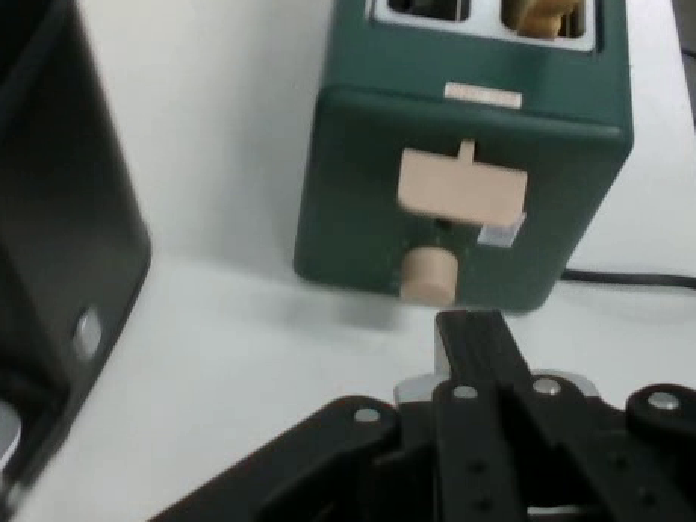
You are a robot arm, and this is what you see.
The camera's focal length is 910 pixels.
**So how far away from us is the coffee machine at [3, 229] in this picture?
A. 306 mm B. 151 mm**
A

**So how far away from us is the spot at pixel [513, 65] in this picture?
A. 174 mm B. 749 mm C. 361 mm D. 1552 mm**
C

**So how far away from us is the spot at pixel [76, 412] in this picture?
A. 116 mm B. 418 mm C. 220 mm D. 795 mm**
B

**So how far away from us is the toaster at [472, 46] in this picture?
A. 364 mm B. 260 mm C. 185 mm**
A

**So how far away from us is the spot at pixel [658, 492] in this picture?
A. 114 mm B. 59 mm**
A

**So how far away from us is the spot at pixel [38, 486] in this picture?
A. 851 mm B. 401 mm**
B

